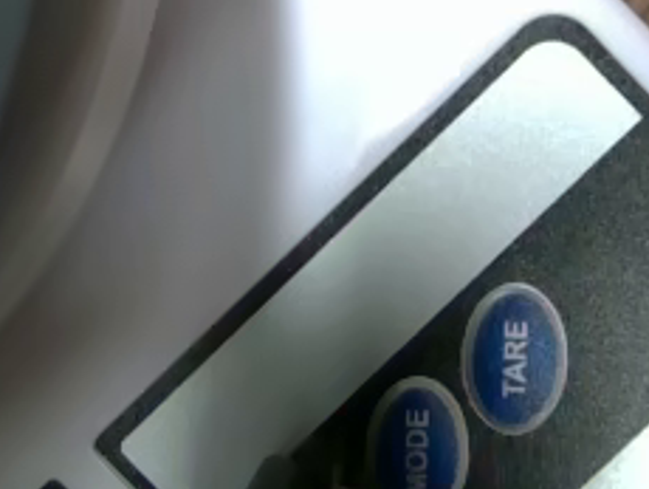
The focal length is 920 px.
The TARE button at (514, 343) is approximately 11 millimetres in width.
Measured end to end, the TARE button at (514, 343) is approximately 16 millimetres.
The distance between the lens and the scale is 97 millimetres.
